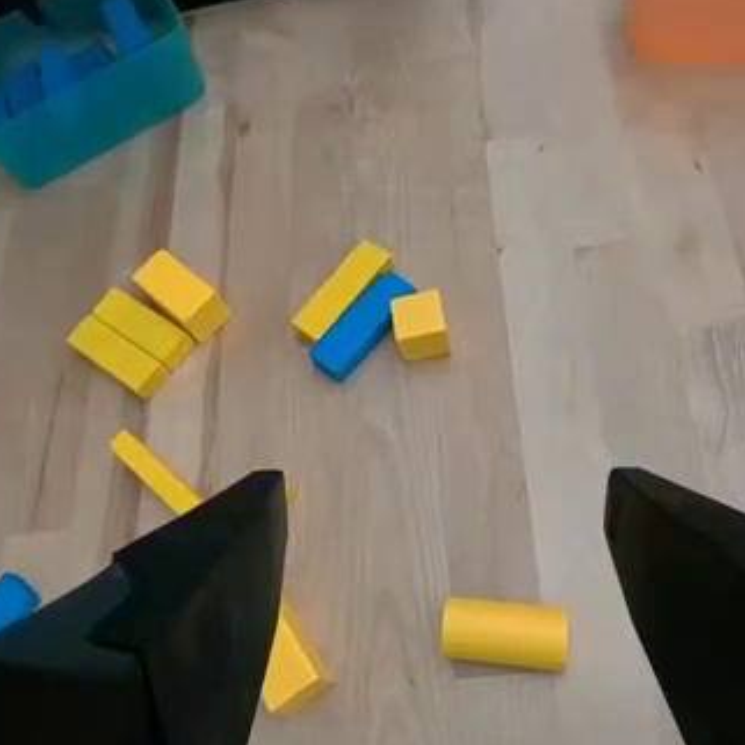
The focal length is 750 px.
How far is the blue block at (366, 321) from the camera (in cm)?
48.2
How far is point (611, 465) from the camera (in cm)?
41.1
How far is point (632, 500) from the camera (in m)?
0.100
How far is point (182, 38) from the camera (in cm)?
56.5
